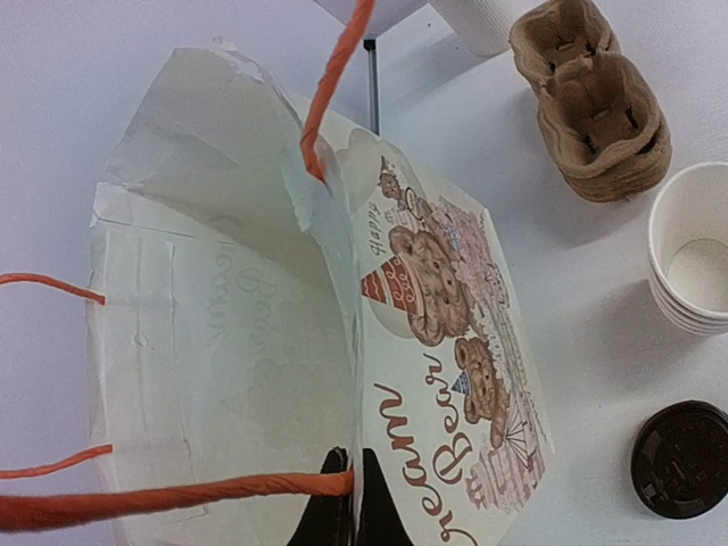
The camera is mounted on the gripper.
* **the point at (413,458) observed depth:** 12 cm
* **straight-line distance the point at (281,238) to the point at (529,137):** 32 cm
* **camera-to-point at (281,238) distance:** 25 cm
* **nearer to lens (the point at (107,81) / the point at (645,375)):** the point at (645,375)
* **depth to the point at (529,137):** 40 cm
* **the point at (569,171) z-depth:** 27 cm
* **dist the point at (97,118) to the point at (569,171):** 43 cm
* **the point at (97,118) depth from viewpoint:** 31 cm
